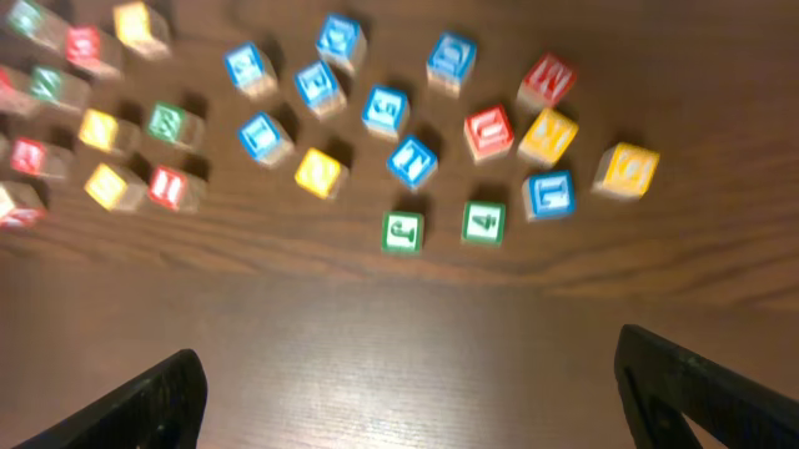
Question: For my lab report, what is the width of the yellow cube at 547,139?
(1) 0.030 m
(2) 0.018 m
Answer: 1

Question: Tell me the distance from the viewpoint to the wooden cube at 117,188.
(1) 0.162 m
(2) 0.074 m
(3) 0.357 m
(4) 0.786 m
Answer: 3

